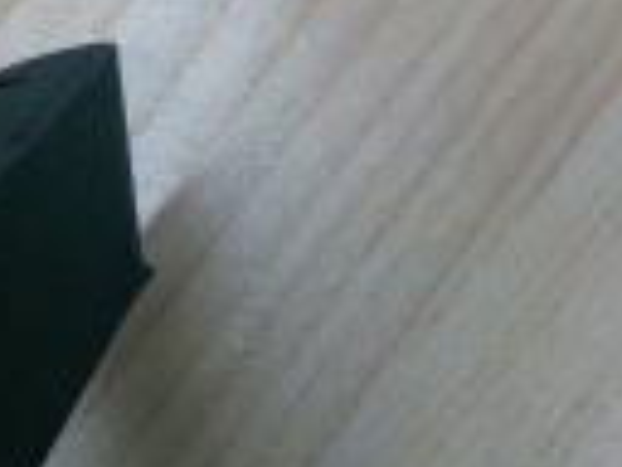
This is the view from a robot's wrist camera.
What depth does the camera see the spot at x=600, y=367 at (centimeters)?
9.9 cm.
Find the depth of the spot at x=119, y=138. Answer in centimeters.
Its depth is about 9.5 cm.
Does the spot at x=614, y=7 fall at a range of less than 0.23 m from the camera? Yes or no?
yes
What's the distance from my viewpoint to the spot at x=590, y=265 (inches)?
About 4.0 in from the camera.
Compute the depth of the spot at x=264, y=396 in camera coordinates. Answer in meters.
Around 0.103 m.
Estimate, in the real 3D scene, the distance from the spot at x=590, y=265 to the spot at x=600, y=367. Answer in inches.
0.4 in
